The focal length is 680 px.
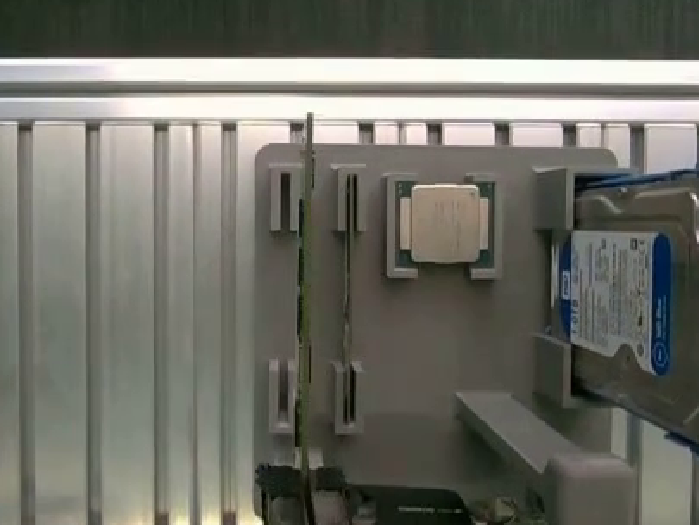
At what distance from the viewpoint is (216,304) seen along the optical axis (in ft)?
1.282

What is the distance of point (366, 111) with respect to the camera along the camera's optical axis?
0.397 metres

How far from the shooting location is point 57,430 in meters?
0.383

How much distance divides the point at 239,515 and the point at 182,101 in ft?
0.802

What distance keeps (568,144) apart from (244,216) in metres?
0.196

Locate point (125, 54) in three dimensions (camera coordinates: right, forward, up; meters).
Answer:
(-0.401, 1.166, 0.373)

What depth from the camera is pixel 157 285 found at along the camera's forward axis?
387mm

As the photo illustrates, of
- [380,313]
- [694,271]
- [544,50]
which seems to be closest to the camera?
[694,271]

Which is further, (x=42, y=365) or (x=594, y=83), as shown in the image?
(x=594, y=83)

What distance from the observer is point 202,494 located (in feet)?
1.298

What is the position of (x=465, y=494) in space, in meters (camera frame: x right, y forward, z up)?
(0.065, 0.405, -0.133)

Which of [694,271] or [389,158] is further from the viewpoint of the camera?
[389,158]

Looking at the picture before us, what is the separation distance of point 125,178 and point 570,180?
243 millimetres

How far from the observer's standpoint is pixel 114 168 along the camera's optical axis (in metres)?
0.379

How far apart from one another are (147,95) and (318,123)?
102 millimetres

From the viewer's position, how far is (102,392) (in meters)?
0.385

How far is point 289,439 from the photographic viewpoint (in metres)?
0.390

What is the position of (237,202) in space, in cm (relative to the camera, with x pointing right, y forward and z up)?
(-6.5, 38.9, 3.5)

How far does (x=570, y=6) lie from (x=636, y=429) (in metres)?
1.055

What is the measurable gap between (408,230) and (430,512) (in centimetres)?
14.6

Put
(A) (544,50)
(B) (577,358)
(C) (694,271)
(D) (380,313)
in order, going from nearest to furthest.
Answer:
(C) (694,271)
(B) (577,358)
(D) (380,313)
(A) (544,50)

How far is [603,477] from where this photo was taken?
27.0 centimetres
